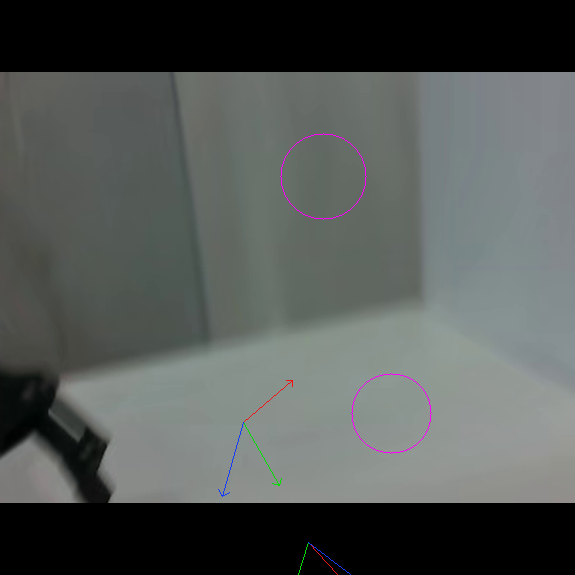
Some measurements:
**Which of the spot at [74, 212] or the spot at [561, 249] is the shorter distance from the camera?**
spot at [561, 249]

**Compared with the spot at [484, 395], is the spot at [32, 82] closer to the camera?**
no

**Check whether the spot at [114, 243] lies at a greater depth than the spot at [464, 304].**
yes

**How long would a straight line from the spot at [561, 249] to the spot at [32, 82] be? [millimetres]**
1277

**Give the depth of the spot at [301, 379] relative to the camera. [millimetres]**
737

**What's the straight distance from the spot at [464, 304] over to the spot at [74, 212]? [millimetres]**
1295

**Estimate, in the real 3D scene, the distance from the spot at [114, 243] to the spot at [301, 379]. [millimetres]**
1316

